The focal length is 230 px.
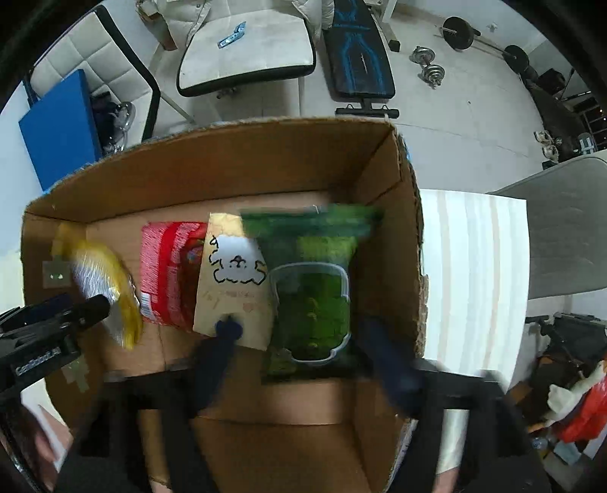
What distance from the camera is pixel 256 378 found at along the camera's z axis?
0.208 metres

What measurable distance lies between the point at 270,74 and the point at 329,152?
627 millimetres

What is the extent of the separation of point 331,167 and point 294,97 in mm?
1037

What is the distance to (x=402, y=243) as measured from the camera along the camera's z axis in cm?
11.3

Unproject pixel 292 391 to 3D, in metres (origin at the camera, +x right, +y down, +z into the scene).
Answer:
(-0.008, 0.136, 0.209)

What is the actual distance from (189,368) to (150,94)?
84.0cm

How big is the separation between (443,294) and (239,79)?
72.7cm

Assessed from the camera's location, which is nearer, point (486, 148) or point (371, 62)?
point (371, 62)

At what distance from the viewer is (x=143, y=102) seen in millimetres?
505

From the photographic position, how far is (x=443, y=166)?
0.937 metres

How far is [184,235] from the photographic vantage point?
17.6cm

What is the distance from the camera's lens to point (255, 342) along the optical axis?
0.162 metres

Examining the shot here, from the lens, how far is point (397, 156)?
0.333ft

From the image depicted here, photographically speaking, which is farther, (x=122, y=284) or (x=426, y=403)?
(x=122, y=284)

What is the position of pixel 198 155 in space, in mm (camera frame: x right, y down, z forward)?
(-58, -58, 116)

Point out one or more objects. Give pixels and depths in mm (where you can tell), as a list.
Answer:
- cream tissue pack (231, 280): 157 mm
- pale striped table (470, 273): 212 mm
- red pack (170, 273): 172 mm
- cardboard box (379, 170): 127 mm
- weight bench (360, 57)
- white chair (247, 45)

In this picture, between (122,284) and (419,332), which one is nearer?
(419,332)

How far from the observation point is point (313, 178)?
0.559 feet
